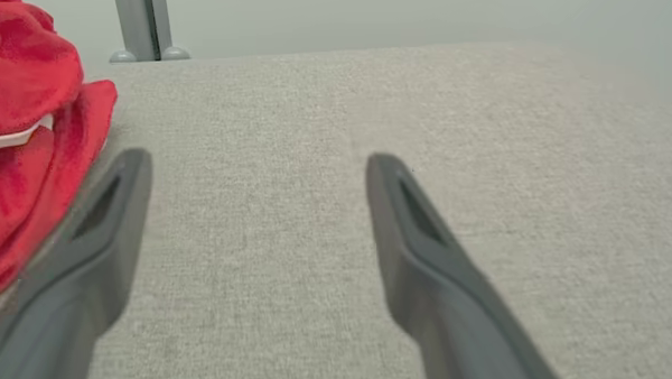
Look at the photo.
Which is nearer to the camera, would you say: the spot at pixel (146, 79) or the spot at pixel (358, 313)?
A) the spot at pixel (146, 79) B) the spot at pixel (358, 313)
B) the spot at pixel (358, 313)
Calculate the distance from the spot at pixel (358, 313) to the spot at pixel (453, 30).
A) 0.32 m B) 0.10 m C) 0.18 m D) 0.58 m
D) 0.58 m
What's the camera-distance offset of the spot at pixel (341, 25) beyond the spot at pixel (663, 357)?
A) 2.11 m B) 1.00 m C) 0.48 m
C) 0.48 m
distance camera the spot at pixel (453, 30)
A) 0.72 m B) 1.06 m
A) 0.72 m
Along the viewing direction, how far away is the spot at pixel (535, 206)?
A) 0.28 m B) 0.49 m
A) 0.28 m
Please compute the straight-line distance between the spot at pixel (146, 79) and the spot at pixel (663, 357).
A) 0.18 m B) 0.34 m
B) 0.34 m
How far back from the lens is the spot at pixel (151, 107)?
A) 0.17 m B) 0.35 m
B) 0.35 m
